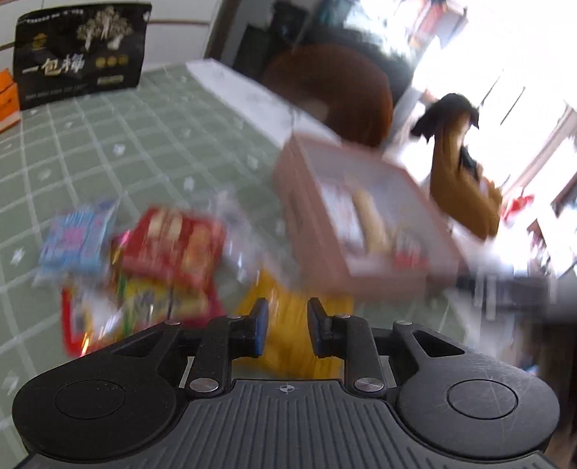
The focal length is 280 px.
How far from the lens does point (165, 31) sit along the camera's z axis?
917 mm

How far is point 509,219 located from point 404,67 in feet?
10.69

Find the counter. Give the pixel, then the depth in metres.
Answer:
(143, 147), 0.300 metres

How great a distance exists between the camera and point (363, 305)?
0.26 metres

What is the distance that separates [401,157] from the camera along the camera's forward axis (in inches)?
112.94

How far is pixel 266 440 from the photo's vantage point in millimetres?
43

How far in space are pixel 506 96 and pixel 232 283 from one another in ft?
15.70

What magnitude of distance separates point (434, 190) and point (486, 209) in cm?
44.3

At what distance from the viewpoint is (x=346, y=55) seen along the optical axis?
87.7cm

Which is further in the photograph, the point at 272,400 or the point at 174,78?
the point at 174,78

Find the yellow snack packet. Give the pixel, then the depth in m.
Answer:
(285,348), 0.187 m

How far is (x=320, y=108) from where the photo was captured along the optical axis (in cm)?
92.4

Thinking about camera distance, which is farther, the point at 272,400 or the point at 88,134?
the point at 88,134

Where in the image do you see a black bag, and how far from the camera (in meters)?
[80,53], 0.272 meters

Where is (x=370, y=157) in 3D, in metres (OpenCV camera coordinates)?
(0.116, -0.109, 0.371)

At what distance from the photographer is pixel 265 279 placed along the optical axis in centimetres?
21.6

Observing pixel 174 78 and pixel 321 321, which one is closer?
pixel 321 321

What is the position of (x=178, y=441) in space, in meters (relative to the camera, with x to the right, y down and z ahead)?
(-0.021, 0.040, 0.040)

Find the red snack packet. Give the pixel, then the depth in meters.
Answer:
(173, 244), 0.193 meters

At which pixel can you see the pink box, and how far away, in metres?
(360, 229), 0.329 metres

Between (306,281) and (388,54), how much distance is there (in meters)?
2.11

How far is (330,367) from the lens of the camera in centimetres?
19.1

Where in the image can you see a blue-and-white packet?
[80, 240]
